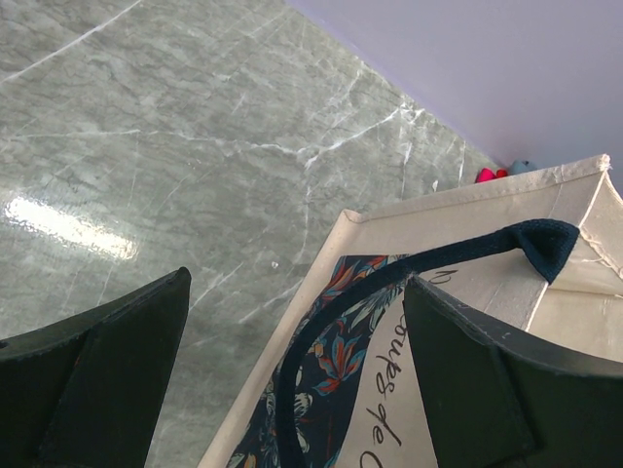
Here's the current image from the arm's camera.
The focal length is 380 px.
**Question:** what's the side-to-side gap from the fingers to the black strap handle seen at (389, 278)
Use inches. Number only. Positive means left.
**Answer:** -2

**Question:** How far forward of the tool tip is the black strap handle seen at (389, 278), along the tool axis in inches? Number only.
**Answer:** 2

